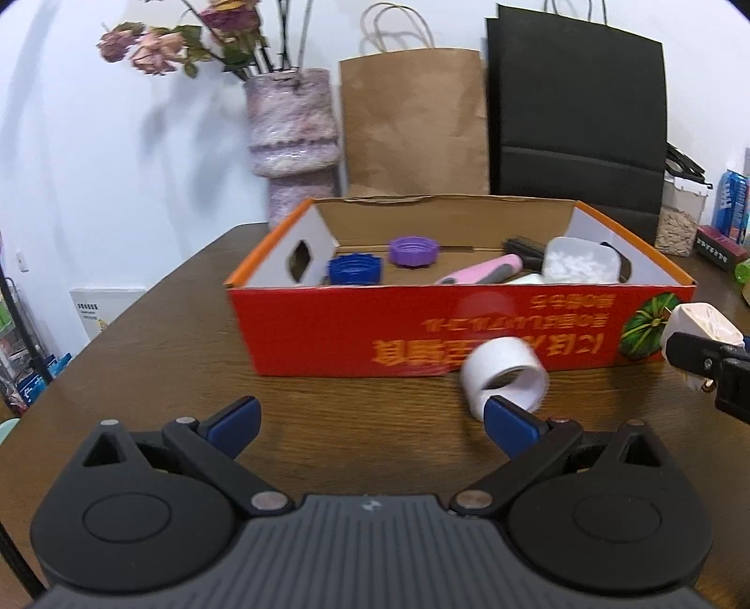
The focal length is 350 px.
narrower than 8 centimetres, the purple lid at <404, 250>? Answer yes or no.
yes
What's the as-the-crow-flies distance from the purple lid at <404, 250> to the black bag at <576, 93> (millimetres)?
312 millimetres
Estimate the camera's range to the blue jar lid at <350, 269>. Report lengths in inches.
14 inches
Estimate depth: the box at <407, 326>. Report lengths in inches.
8 inches
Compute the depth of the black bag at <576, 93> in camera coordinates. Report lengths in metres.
0.32 metres
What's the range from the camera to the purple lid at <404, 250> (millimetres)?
365 millimetres
